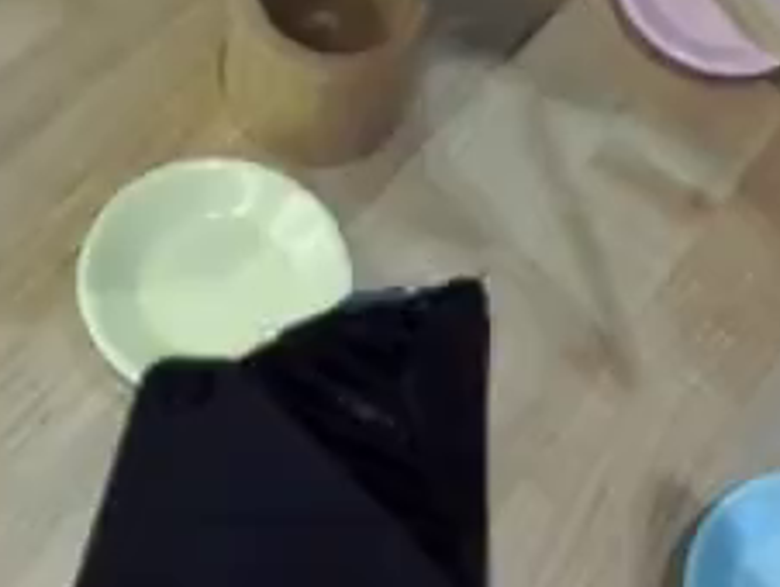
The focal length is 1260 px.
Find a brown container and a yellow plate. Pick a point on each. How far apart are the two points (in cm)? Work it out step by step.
Brown container: pixel (333, 8), depth ≈ 40.6 cm
Yellow plate: pixel (215, 257), depth ≈ 38.5 cm
Difference in the image plane ≈ 8.6 cm
Depth difference = 40.6 − 38.5 = 2.1 cm
Straight-line distance = √(difference in the image plane² + depth difference²) = √(8.6² + 2.1²) = 8.9 cm
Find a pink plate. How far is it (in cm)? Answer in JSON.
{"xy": [667, 5], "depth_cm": 46.2}
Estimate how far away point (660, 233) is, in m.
0.428
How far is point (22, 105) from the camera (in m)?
0.395
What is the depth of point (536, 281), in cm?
41.0
